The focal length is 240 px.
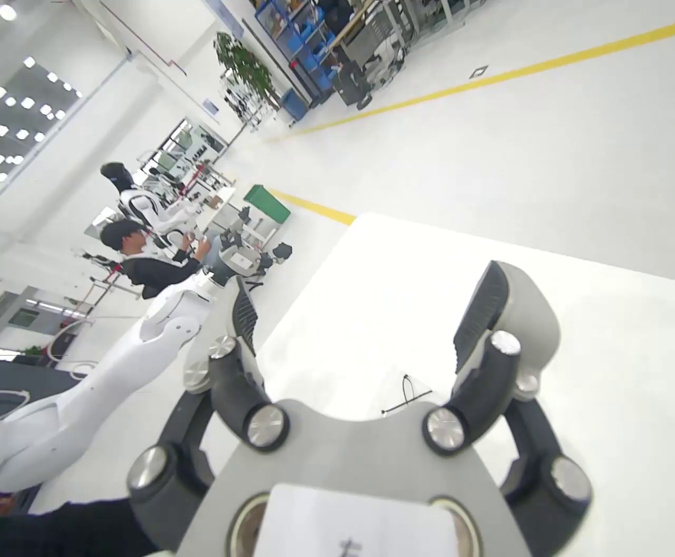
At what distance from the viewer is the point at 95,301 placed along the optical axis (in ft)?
14.431

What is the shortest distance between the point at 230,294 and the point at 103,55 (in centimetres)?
783.9

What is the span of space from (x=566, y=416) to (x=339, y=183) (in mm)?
2464

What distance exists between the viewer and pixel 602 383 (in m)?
0.276

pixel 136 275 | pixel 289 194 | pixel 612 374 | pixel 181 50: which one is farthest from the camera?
pixel 181 50

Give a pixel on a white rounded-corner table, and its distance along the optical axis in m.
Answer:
(422, 255), 0.535 m

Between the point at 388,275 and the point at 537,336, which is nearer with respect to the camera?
the point at 537,336

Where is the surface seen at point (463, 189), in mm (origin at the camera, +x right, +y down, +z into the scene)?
(653, -439, 1444)

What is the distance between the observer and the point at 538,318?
0.264ft

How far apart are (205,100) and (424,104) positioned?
580.3cm

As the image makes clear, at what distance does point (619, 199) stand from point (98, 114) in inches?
299.15

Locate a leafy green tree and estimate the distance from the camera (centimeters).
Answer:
(247, 68), 432.9 centimeters

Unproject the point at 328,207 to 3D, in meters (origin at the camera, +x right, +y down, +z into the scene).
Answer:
(-0.295, -0.530, 2.350)

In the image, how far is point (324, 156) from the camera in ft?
10.294

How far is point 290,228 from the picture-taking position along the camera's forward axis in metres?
2.638

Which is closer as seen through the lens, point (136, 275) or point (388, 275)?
point (388, 275)

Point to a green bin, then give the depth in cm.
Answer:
[266, 204], 268.8 cm

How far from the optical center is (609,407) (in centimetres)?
26.3

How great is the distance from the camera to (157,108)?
5140 mm

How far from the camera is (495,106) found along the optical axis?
165.1 cm
